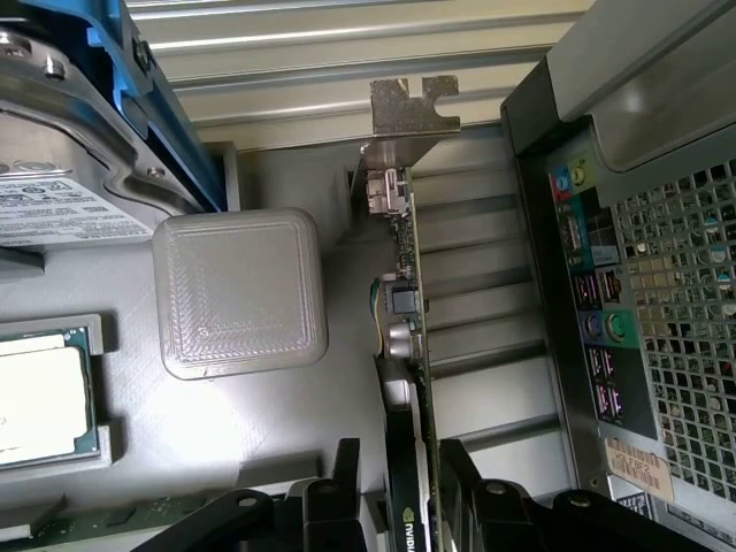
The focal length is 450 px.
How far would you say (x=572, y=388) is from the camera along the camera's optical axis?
0.220 metres

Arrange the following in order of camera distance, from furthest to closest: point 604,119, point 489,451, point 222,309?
point 489,451, point 604,119, point 222,309

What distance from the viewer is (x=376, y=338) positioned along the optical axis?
0.220 meters

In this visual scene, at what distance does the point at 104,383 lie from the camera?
200mm

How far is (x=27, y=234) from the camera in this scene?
0.163 meters

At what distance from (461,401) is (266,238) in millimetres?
178

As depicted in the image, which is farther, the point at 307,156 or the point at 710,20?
the point at 307,156

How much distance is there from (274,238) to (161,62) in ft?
0.637

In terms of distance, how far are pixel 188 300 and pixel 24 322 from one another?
162mm

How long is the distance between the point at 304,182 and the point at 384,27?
0.317 feet

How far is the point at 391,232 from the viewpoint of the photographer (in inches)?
8.79

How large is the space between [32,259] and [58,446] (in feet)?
0.265

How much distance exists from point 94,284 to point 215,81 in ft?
0.374

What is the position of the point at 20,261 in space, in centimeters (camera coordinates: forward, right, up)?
(18.7, -14.5, 0.8)

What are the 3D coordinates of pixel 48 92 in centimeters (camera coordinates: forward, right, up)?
(8.0, -5.7, 3.4)

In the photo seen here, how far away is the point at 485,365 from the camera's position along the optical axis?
0.765 ft

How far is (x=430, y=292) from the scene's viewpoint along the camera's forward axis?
0.232 metres

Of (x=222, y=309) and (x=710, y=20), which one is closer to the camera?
(x=222, y=309)

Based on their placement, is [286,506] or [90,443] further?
[90,443]

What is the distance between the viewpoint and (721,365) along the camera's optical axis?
0.147 meters

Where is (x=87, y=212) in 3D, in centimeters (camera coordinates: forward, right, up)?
(14.5, -9.0, 2.2)

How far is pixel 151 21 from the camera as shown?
0.222m

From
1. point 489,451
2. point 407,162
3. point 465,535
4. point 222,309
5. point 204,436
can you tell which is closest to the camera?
point 222,309
